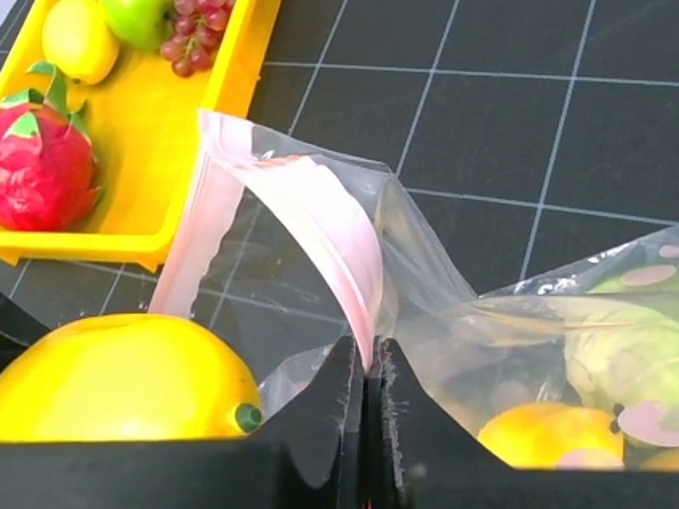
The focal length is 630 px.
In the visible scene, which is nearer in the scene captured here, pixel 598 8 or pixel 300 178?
pixel 300 178

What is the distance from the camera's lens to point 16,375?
154 millimetres

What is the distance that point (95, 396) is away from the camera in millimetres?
141

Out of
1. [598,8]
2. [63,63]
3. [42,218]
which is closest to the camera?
[598,8]

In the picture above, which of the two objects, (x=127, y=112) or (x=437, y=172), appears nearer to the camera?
(x=437, y=172)

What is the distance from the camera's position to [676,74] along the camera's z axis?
0.42 meters

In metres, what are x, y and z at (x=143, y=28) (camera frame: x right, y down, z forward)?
(-0.174, -0.201, 0.576)

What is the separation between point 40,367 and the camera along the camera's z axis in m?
0.15

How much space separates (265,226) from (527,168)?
0.658 ft

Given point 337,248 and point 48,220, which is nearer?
point 337,248

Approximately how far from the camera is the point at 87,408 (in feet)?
0.46

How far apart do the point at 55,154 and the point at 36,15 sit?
19.3 cm

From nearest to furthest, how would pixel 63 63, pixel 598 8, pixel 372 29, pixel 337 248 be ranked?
1. pixel 337 248
2. pixel 598 8
3. pixel 372 29
4. pixel 63 63

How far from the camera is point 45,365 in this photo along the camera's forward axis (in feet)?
0.50

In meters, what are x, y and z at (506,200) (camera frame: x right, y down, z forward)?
(0.116, -0.037, 0.428)

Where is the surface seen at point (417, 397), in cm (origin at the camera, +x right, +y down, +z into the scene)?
(1.3, 2.4, 10.5)

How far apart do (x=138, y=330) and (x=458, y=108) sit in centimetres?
37.3

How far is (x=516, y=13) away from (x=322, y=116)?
174 millimetres

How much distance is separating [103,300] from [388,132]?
0.868 ft

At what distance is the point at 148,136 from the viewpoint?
0.57 m

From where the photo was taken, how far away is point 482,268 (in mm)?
413

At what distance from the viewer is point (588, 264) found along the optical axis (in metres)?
0.39

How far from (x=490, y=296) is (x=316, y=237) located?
29.3cm
